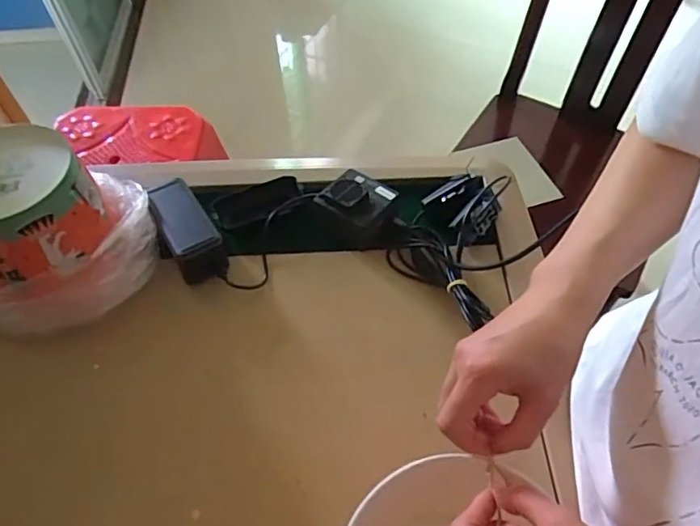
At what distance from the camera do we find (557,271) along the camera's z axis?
36.7 centimetres

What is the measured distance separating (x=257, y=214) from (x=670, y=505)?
49.9 centimetres

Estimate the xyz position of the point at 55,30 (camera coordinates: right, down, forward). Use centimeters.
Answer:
(-123.9, -97.7, 227.7)

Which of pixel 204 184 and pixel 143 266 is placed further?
pixel 204 184

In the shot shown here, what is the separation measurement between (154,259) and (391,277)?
269 mm

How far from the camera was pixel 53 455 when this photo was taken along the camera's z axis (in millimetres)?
514

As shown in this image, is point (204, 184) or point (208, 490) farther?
point (204, 184)

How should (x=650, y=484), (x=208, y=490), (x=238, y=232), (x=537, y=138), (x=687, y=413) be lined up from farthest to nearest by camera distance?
(x=537, y=138) > (x=238, y=232) > (x=208, y=490) > (x=650, y=484) > (x=687, y=413)

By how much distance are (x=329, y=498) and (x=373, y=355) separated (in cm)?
14.6

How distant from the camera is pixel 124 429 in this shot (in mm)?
528

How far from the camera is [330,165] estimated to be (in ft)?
2.38

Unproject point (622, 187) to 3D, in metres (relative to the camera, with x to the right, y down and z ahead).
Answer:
(0.186, -0.051, 0.369)

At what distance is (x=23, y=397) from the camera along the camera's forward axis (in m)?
0.54

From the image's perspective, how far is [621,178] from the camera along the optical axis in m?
0.37

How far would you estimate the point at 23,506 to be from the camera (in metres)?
0.48

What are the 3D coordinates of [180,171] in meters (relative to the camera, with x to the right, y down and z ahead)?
(-0.224, -0.120, 0.718)

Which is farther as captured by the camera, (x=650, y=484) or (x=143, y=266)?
(x=143, y=266)

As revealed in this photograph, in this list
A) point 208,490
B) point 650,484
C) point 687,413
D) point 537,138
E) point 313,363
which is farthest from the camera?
point 537,138

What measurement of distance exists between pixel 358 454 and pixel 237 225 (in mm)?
300

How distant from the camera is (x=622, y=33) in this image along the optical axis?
1092 millimetres

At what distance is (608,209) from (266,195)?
418 mm

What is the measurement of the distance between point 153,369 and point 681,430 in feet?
1.53

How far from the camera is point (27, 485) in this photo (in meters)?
0.49
